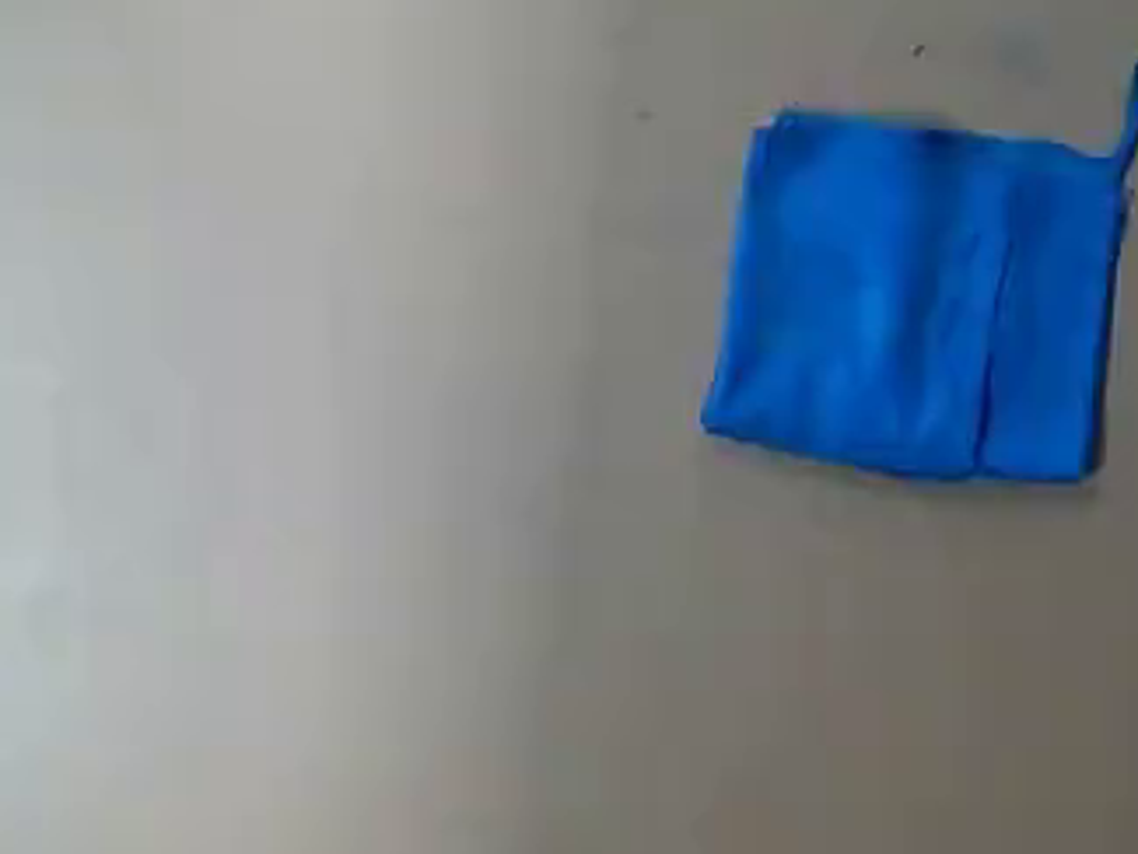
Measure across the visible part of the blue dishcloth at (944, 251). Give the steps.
Actual size: about 16.6 cm
Edge pixels: (740, 217), (1110, 280)
Size in pixels = sqrt((1110 - 740)^2 + (280 - 217)^2) = 375 px
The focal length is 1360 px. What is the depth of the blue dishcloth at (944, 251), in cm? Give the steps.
Distance = focal length * actual size / size in pixels = 1360 * 16.6 / 375 = 60.2 cm
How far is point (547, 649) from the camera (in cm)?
62.5
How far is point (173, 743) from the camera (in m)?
0.635
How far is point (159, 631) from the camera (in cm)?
62.9
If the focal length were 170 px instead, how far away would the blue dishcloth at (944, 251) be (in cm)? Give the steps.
Distance = focal length * actual size / size in pixels = 170 * 16.6 / 375 = 7.5 cm
